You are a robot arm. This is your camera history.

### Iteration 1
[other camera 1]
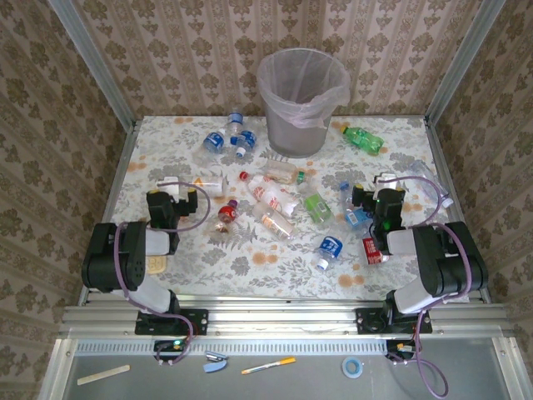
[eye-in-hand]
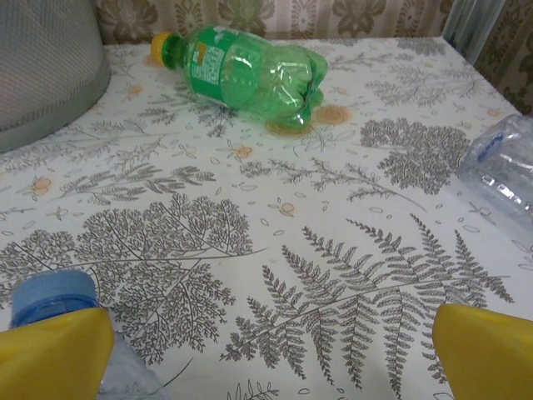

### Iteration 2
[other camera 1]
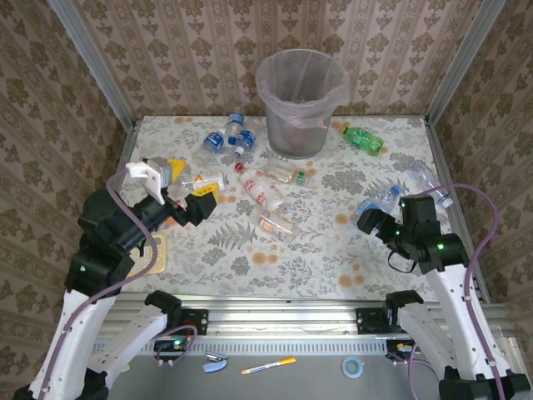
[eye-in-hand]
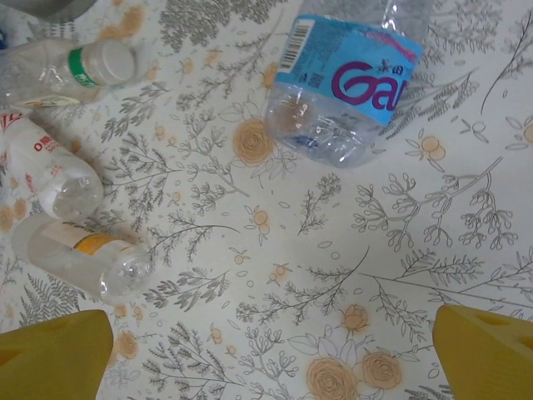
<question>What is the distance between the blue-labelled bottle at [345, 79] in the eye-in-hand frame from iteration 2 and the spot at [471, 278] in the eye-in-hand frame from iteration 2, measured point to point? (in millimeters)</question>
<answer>Approx. 148 millimeters.</answer>
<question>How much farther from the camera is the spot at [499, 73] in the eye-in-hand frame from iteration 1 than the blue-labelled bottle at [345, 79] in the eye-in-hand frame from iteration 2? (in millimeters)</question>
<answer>203 millimeters.</answer>
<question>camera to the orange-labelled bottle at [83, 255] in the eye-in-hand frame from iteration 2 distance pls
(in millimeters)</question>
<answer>Approx. 294 millimeters.</answer>
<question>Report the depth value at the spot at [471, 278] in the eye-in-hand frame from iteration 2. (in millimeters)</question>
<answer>Approx. 207 millimeters.</answer>
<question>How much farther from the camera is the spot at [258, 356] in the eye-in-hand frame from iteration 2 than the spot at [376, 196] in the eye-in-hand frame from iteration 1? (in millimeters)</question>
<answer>51 millimeters.</answer>
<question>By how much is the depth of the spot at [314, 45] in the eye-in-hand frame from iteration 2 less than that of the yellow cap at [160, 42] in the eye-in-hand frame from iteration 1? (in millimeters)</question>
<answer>82 millimeters.</answer>
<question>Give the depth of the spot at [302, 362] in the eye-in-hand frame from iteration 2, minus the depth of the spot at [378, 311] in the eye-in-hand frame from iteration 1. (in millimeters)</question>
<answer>88 millimeters.</answer>
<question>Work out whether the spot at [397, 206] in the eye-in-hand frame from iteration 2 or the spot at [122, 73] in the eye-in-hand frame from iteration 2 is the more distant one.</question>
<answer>The spot at [122, 73] in the eye-in-hand frame from iteration 2.</answer>
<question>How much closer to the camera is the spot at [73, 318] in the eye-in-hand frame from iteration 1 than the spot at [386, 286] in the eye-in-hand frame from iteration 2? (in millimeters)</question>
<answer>147 millimeters.</answer>
